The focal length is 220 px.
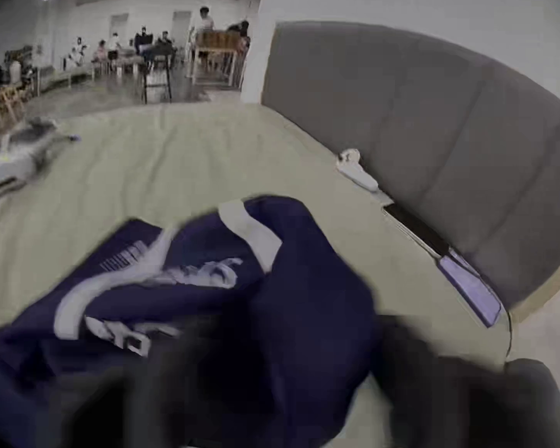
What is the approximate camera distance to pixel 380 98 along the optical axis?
16.10 inches

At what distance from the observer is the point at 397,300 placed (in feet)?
0.797

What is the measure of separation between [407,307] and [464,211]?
0.238 metres

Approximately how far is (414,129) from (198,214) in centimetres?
42.9

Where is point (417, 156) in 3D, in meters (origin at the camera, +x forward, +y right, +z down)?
(0.375, 0.280, -0.137)

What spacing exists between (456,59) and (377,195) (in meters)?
0.333

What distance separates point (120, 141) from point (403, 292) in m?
0.622

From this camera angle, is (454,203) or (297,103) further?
(297,103)

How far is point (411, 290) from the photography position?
256mm

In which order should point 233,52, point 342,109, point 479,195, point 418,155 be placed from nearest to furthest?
point 479,195 → point 418,155 → point 342,109 → point 233,52

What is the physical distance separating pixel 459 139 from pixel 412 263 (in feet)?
0.805

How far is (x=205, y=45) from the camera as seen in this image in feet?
9.509

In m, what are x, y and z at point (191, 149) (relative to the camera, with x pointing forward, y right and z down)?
(0.422, -0.189, -0.155)

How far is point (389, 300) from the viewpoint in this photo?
0.789ft

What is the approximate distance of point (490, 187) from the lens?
260 mm

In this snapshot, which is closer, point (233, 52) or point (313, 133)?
point (313, 133)

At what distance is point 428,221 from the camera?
1.278ft

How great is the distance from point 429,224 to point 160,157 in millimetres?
561

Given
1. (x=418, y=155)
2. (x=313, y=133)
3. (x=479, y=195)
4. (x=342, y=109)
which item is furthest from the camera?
(x=313, y=133)

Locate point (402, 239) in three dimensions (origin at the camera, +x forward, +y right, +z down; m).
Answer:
(0.336, 0.209, 0.028)

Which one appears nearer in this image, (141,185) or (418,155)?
(141,185)

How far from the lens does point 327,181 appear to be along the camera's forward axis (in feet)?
1.403

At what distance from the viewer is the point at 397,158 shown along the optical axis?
419 millimetres
